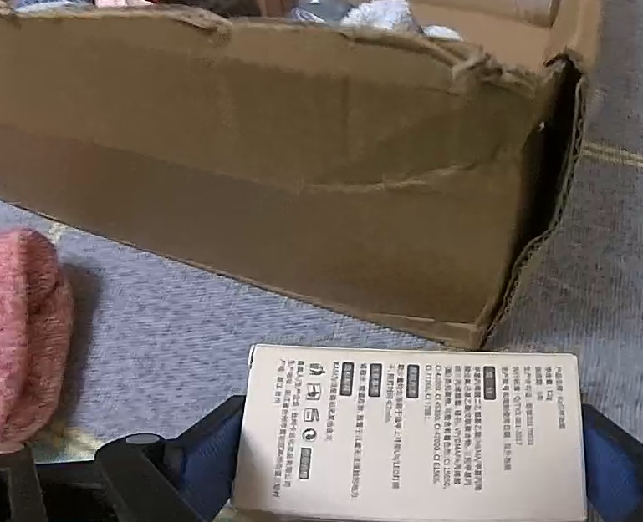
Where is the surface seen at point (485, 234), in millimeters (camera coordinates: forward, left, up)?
(122, -33, 5)

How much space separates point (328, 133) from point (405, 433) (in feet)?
0.196

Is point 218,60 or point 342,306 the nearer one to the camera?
point 218,60

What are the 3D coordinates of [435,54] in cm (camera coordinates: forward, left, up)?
(8.9, -1.6, 3.1)

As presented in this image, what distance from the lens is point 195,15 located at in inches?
3.92

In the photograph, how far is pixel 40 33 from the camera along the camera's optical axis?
113mm

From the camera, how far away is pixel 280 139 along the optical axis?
116 millimetres

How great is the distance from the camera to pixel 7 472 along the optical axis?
0.081 metres

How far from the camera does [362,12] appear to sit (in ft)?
0.533

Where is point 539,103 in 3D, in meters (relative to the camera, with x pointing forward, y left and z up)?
(0.090, -0.033, 0.025)

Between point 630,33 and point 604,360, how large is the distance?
167 millimetres

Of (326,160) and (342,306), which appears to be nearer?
(326,160)

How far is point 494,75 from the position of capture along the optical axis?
87 mm

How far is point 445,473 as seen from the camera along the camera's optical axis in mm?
114

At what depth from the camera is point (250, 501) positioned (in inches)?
4.59

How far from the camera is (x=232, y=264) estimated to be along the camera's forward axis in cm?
17.7

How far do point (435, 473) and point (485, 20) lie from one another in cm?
20.9

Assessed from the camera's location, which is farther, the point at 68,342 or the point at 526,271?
the point at 68,342

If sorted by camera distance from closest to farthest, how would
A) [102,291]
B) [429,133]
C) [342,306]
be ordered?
[429,133] → [342,306] → [102,291]

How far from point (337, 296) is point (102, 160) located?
72 millimetres

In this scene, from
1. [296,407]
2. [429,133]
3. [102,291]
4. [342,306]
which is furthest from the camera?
[102,291]

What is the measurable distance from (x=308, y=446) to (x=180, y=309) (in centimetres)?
8.2

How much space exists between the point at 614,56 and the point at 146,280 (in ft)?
0.687
